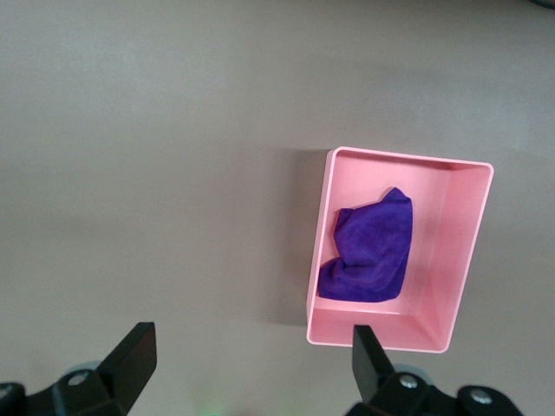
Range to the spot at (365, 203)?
0.597 m.
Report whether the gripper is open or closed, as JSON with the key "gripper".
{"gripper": "open"}
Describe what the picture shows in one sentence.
A crumpled purple cloth lies in a pink rectangular bin on a plain grey surface, with two black gripper fingers at the bottom edge.
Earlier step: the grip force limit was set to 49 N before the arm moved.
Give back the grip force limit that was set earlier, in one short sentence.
The grip force limit was set to 49 N.
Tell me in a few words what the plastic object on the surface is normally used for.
Holding or storing small items
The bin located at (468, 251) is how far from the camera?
0.523 m.
